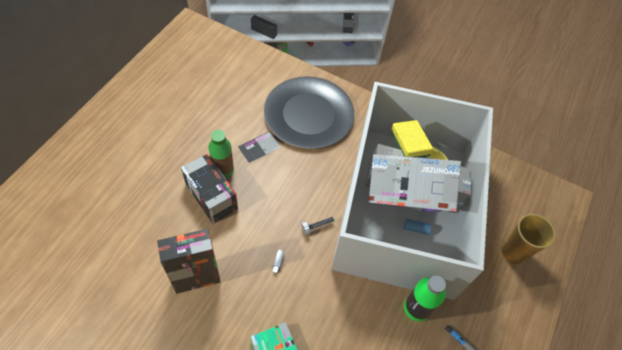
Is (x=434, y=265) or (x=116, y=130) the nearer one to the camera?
(x=434, y=265)

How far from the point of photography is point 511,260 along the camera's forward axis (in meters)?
1.091

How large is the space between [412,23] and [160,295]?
211.4 centimetres

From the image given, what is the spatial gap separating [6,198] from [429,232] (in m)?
0.915

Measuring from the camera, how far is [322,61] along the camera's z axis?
2475 mm

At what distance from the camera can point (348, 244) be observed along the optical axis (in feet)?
3.105

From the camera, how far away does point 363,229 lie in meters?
1.119

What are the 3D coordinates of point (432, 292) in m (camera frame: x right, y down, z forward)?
(0.217, 0.211, 0.919)

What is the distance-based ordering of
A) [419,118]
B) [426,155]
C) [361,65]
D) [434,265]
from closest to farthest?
[434,265]
[426,155]
[419,118]
[361,65]

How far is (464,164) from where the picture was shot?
121.2cm

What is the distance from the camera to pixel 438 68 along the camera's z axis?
2.516 meters

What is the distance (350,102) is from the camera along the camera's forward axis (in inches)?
50.72

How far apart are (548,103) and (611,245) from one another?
28.78 inches

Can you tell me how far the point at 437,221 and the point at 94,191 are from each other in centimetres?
76.1

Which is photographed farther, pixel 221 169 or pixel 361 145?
pixel 221 169

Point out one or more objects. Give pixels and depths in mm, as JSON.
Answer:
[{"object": "box", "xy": [209, 188], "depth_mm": 1069}, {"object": "cup", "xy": [532, 233], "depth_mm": 1079}, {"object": "sponge", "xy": [412, 139], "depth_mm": 1078}]

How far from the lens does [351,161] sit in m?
1.213

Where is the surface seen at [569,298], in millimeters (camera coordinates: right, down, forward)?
(980, 467, 1942)
